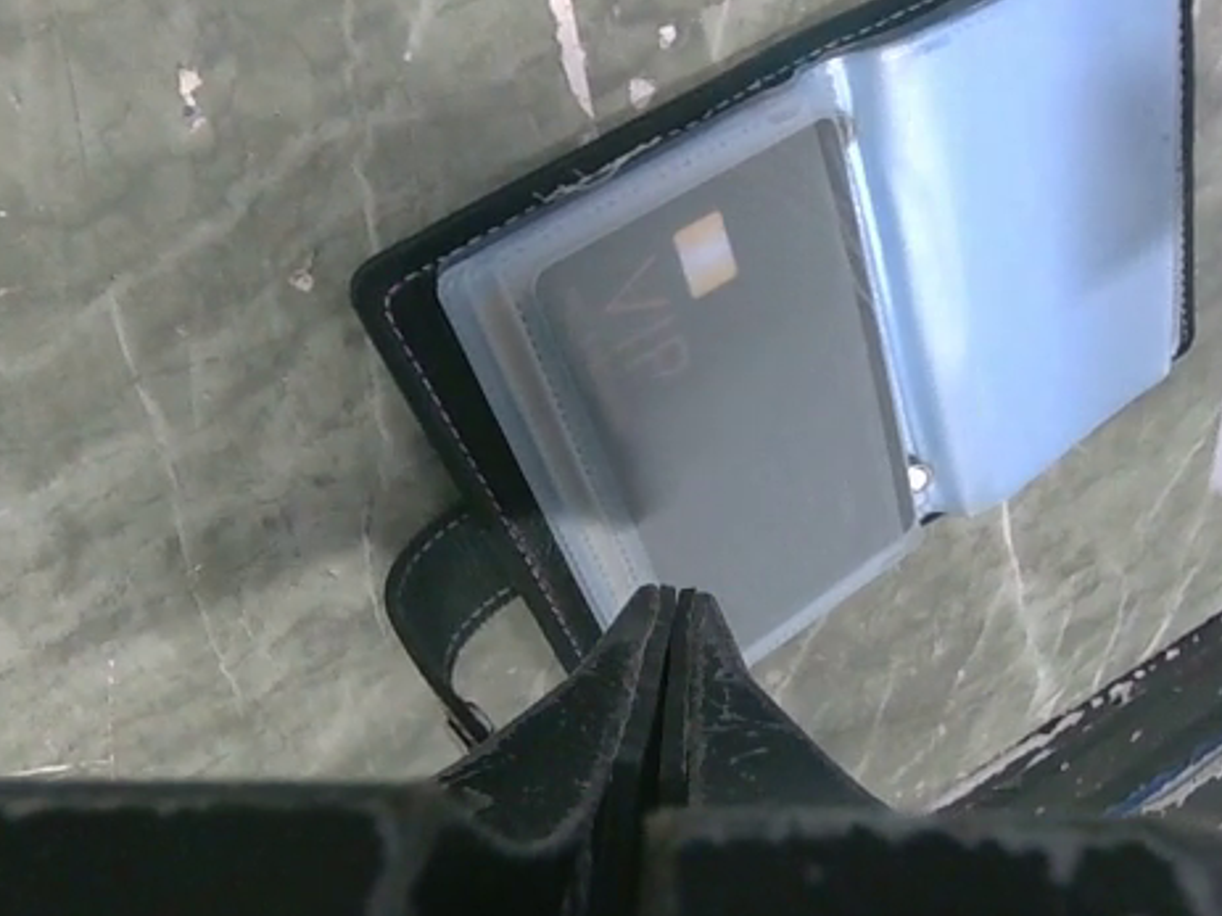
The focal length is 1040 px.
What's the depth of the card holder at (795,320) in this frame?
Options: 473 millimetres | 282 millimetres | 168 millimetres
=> 168 millimetres
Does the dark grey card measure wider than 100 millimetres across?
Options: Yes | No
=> No
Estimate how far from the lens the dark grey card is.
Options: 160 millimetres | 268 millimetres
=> 160 millimetres
